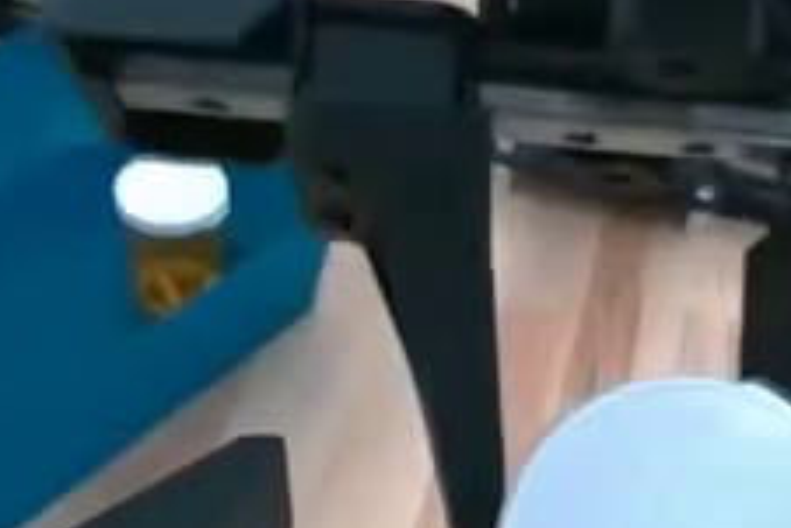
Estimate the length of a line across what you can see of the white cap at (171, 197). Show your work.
Real span ≈ 4.5 cm
Opposite edges: (117, 197), (229, 197)
Span in the image = 229 − 117 = 112 px
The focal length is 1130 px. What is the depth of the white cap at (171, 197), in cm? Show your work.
Distance = focal length × real span ÷ span in the image = 1130 × 4.5 ÷ 112 = 45.4 cm
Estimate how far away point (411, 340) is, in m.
0.17
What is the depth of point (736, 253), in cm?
60.6
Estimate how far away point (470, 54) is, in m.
0.17
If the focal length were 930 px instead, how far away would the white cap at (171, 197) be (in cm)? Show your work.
Distance = focal length × real span ÷ span in the image = 930 × 4.5 ÷ 112 = 37.4 cm
